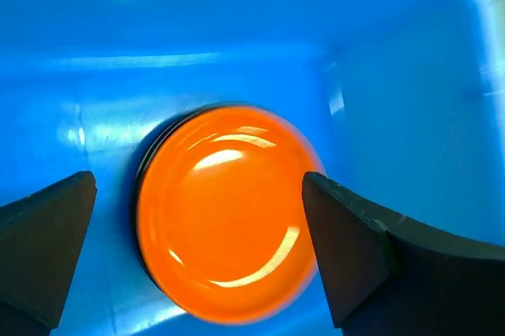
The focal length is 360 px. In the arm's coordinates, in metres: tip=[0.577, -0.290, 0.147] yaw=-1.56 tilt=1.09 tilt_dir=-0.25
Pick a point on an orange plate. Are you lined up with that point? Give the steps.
Orange plate: at (226, 242)
Where the gripper would land if lowered straight down: (144, 183)
Gap right in the picture ≈ 0.063 m
Gap up in the picture ≈ -0.043 m
Picture right, in the arm's axes = (cos(yaw), sin(yaw)) = (cos(-1.56), sin(-1.56)) = (0.011, -1.000)
Picture up, in the arm's axes = (-sin(yaw), cos(yaw)) = (1.000, 0.011)
Move = gap right × picture right + gap up × picture up = 0.063 × (0.011, -1.000) + (-0.043) × (1.000, 0.011) = (-0.042, -0.063) m
Goal = tip + move = (0.577, -0.290) + (-0.042, -0.063) = (0.535, -0.353) m
Length of the move = √((-0.042)² + (-0.063)²) = 0.076 m
Lined up (within 0.02 m)? 0.076 ≥ 0.02, so no
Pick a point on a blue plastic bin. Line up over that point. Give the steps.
Blue plastic bin: at (76, 32)
Where the gripper would land if lowered straight down: (144, 183)
Gap right in the picture ≈ -0.047 m
Gap up in the picture ≈ 0.088 m
Picture right, in the arm's axes = (cos(yaw), sin(yaw)) = (cos(-1.56), sin(-1.56)) = (0.011, -1.000)
Picture up, in the arm's axes = (-sin(yaw), cos(yaw)) = (1.000, 0.011)
Move = gap right × picture right + gap up × picture up = -0.047 × (0.011, -1.000) + 0.088 × (1.000, 0.011) = (0.087, 0.048) m
Goal = tip + move = (0.577, -0.290) + (0.087, 0.048) = (0.664, -0.242) m
Length of the move = √(0.087² + 0.048²) = 0.099 m
Lined up to begin with (within 0.02 m)? 0.099 ≥ 0.02, so no
